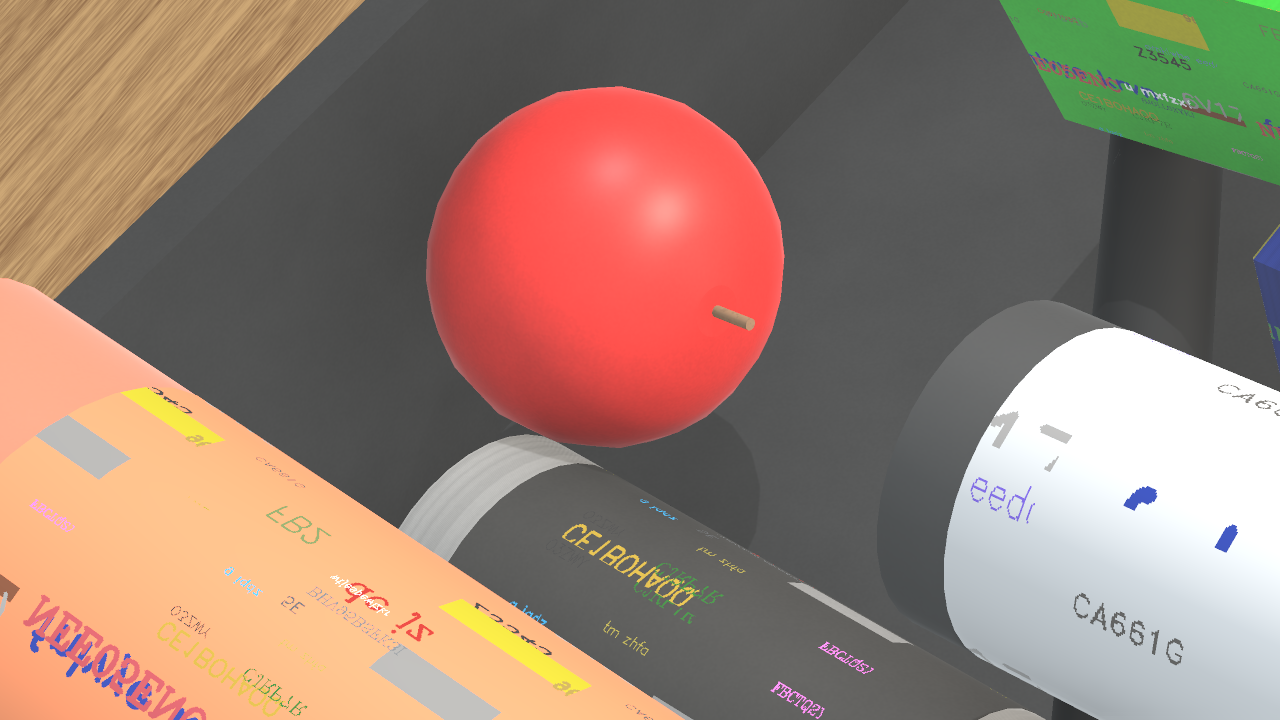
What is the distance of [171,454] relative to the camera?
486mm

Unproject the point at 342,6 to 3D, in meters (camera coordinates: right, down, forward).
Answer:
(-0.179, -0.213, 1.825)

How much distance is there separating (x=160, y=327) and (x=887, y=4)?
0.230 meters

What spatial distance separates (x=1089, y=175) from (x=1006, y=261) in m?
0.031

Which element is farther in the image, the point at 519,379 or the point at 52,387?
the point at 519,379

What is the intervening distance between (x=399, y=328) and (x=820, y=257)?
4.30 inches

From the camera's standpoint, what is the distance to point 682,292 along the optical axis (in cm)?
61.3

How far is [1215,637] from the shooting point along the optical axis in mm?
467

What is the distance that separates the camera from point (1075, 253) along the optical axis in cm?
69.8

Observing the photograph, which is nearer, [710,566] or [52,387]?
[52,387]

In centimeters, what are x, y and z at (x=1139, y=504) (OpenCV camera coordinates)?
(7.9, 2.3, 47.9)

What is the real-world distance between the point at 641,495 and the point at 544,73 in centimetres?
10.6

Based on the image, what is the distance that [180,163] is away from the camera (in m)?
1.775

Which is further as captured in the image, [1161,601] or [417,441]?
[417,441]

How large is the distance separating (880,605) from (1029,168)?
4.94 inches

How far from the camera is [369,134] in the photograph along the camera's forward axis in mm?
635

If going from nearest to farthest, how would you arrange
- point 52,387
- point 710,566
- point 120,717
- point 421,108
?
point 120,717, point 52,387, point 710,566, point 421,108

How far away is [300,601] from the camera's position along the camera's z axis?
0.463 m

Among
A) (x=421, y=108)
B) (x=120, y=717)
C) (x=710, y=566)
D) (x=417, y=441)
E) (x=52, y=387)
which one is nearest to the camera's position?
(x=120, y=717)

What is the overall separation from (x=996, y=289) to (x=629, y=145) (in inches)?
4.74

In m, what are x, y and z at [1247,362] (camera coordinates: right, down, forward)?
(0.133, 0.001, 0.666)

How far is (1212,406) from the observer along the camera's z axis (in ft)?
1.600

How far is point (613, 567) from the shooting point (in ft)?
1.942
